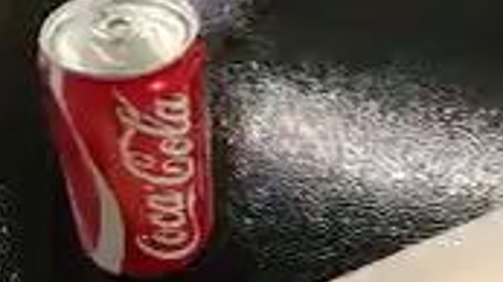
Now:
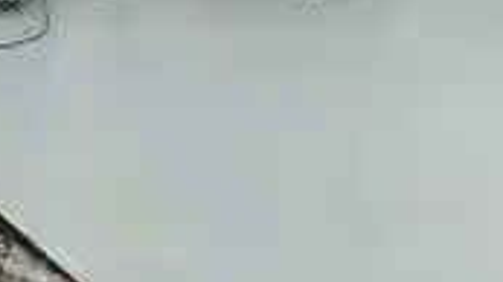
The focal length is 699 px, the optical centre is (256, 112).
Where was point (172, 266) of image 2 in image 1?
hidden
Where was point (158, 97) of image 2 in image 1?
out of view
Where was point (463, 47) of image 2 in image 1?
out of view
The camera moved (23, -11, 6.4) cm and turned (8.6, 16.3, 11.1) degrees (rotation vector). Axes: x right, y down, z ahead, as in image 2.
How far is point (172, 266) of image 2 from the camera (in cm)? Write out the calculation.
Match in image 1: hidden, so can't triangulate
Estimated depth ≈ 160.5 cm
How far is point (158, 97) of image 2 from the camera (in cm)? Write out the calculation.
Match in image 1: out of view, so can't triangulate
Estimated depth ≈ 228.5 cm
